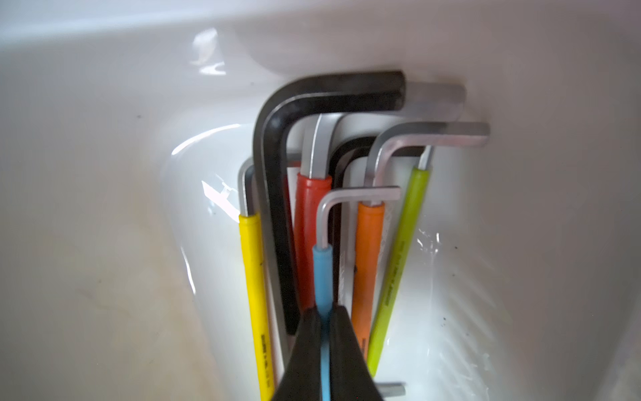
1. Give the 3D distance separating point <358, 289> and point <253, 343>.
About 0.072 m.
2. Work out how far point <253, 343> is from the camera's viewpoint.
About 0.129 m.
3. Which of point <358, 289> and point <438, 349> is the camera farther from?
Point <438, 349>.
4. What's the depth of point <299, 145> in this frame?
About 0.086 m.
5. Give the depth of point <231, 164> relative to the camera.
About 0.093 m.
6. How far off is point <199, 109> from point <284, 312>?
About 0.081 m.
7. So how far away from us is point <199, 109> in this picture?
About 0.084 m.
